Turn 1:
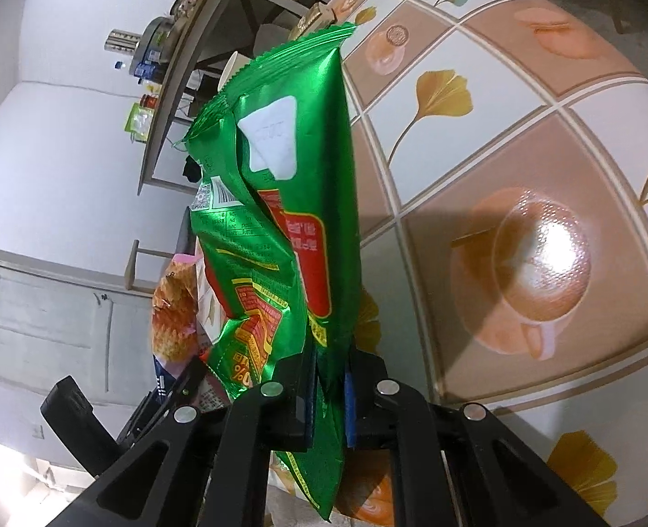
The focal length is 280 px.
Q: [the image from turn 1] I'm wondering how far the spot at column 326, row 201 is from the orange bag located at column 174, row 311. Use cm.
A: roughly 21.5 centimeters
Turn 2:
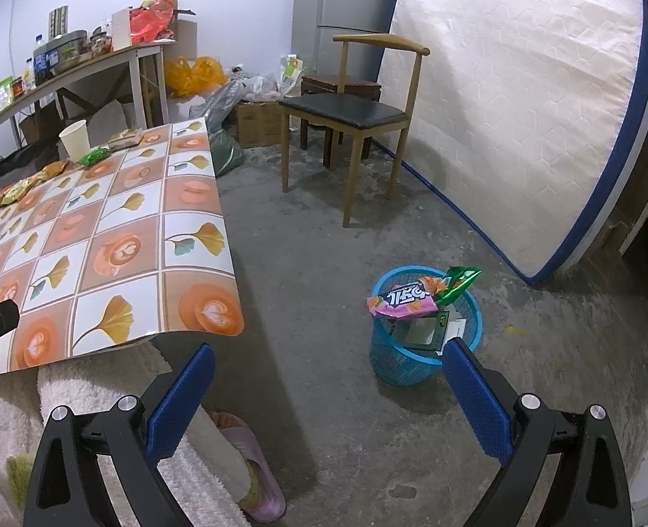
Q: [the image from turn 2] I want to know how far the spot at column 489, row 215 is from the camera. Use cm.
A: roughly 104.0 centimeters
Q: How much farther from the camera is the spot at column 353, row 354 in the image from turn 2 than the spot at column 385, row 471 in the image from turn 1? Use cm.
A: 58.8 centimeters
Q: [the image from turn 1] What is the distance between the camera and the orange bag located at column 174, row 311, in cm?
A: roughly 22.2 centimeters
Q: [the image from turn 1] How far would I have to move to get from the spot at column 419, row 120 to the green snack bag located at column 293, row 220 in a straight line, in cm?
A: roughly 11.6 centimeters
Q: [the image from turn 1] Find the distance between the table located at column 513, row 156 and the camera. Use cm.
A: roughly 9.0 centimeters
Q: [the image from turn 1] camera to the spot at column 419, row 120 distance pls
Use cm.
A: roughly 13.6 centimeters
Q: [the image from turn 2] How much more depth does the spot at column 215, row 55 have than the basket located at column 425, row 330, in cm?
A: roughly 112.5 centimeters
